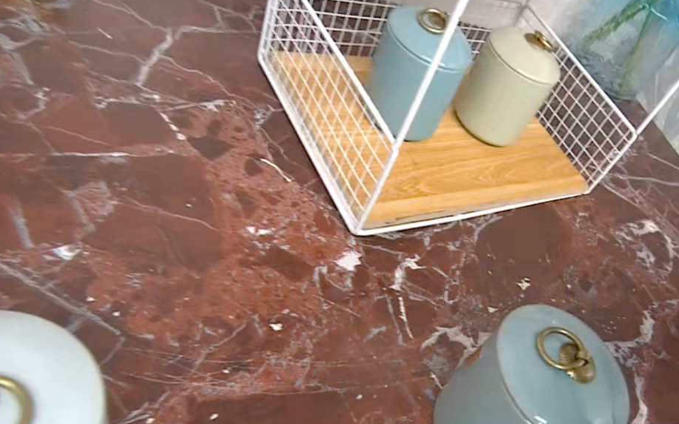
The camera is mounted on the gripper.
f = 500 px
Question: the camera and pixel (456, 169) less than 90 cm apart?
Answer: Yes.

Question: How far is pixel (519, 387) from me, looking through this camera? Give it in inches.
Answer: 8.9 in or so.

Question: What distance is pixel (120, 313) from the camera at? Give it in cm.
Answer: About 28.6 cm from the camera.

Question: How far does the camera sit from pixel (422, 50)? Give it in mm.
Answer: That's 401 mm.

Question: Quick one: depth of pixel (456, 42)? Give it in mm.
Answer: Estimated at 416 mm.

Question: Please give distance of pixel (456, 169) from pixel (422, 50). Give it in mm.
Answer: Close to 105 mm.

